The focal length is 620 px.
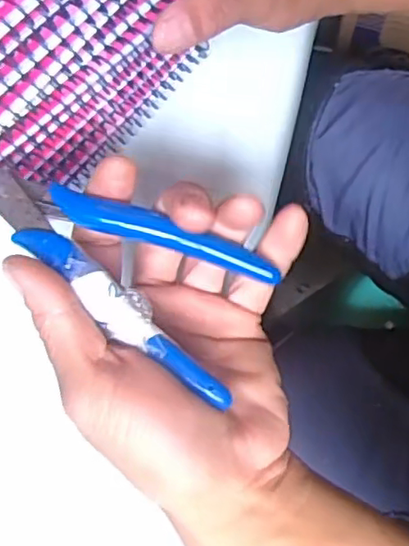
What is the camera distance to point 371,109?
45.6 centimetres

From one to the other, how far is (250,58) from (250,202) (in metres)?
0.144

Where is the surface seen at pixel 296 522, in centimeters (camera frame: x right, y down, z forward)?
(3.2, 8.8, 21.6)

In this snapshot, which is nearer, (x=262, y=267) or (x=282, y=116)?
(x=262, y=267)

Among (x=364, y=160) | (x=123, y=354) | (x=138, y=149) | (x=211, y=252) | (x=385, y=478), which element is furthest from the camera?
(x=364, y=160)

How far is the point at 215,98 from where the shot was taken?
321 millimetres

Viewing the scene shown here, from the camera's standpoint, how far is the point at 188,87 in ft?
1.044

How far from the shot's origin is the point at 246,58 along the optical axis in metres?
0.323

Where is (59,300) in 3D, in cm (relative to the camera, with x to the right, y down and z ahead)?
(-4.8, 0.9, 20.9)

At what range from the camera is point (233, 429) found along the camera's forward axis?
21.2 centimetres

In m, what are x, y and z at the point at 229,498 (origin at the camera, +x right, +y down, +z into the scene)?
(0.008, 0.075, 0.207)

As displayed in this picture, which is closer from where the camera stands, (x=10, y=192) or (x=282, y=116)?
(x=10, y=192)

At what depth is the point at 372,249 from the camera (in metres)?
0.477

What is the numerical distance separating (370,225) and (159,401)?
1.050 feet

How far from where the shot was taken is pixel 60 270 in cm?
22.0

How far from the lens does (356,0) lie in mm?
294

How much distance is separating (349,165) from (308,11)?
0.199 metres

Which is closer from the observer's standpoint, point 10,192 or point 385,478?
point 10,192

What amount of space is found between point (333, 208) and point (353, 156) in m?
0.044

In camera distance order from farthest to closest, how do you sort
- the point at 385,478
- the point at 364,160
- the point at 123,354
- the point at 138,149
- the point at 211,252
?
the point at 364,160 > the point at 385,478 > the point at 138,149 > the point at 211,252 > the point at 123,354

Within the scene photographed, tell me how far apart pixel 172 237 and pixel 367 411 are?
0.222 m

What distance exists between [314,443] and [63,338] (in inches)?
9.27

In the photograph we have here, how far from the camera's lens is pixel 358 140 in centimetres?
46.5
